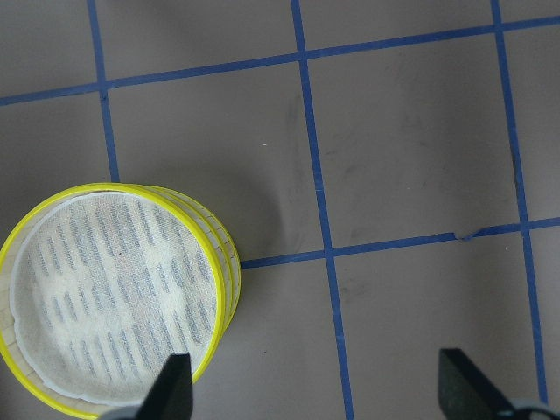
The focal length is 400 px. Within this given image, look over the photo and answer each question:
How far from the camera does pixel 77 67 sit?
0.486 m

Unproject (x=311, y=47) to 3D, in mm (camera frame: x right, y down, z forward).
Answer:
(31, -191, 482)

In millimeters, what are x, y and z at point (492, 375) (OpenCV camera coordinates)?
(252, 205, 491)

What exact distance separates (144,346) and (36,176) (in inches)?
10.04

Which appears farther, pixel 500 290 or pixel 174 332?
pixel 500 290

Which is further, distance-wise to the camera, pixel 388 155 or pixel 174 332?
pixel 388 155

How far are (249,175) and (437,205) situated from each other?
0.229 meters

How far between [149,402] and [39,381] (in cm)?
34.2

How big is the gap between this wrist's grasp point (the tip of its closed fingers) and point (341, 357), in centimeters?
35.9

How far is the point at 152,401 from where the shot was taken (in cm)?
11.3

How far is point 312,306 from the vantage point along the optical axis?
490mm

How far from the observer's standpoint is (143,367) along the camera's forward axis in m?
0.399

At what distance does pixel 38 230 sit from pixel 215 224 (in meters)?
0.175

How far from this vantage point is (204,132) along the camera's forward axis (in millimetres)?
486

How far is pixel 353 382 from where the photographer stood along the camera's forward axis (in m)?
0.492

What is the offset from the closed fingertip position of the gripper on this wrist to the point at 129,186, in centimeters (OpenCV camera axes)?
(-15.6, -7.9, 21.9)

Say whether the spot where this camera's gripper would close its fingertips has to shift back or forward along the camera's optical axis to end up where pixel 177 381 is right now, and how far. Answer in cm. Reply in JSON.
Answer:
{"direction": "back", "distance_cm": 3.4}

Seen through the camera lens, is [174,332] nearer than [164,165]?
Yes

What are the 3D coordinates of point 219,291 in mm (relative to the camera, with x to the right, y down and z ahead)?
(-60, 77, 366)

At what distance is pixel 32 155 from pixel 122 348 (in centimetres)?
26.4

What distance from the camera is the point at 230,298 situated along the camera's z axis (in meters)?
0.412

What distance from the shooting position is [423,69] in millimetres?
482

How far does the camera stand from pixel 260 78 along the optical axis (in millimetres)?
484

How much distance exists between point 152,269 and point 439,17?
0.434 meters

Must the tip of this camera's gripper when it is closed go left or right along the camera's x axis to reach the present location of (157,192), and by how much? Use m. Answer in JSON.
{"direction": "left", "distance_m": 0.134}
